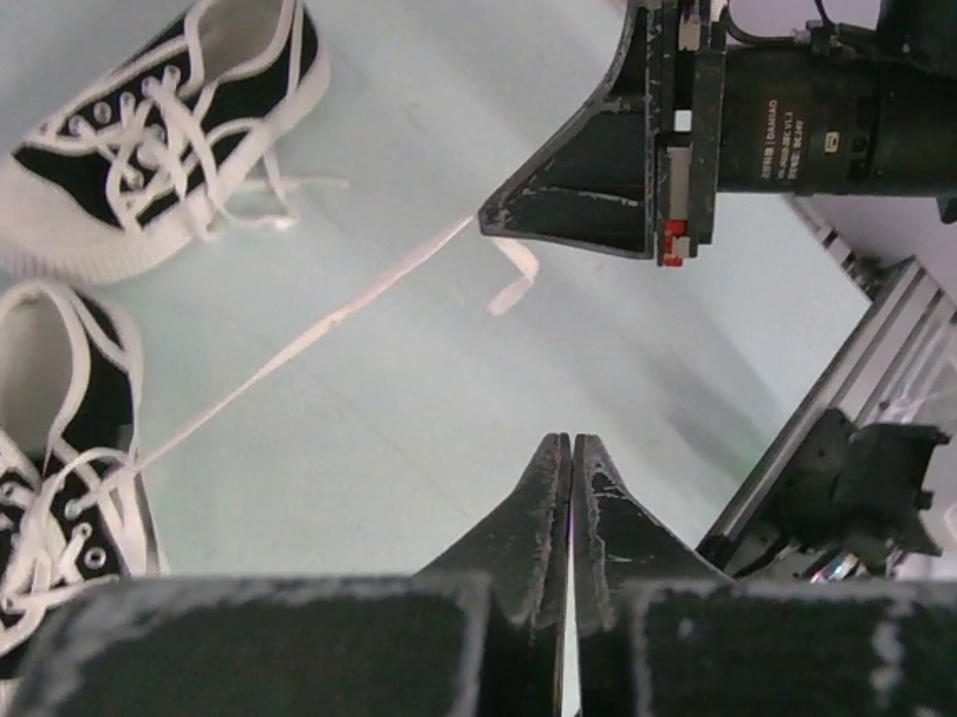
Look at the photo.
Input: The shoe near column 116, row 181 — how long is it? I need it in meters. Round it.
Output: 0.23
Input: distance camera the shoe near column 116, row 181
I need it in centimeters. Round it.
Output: 41
